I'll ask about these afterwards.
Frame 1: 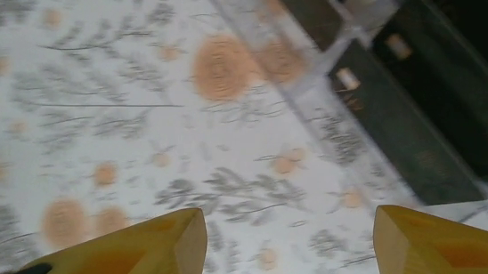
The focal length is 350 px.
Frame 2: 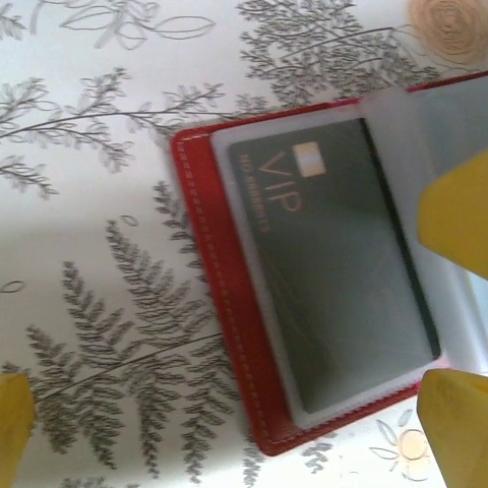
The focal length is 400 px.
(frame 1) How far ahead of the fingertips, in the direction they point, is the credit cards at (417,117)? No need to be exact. about 6 cm
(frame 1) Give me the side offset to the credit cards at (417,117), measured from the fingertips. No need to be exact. right by 5 cm
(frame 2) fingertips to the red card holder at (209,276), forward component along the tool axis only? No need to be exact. about 4 cm
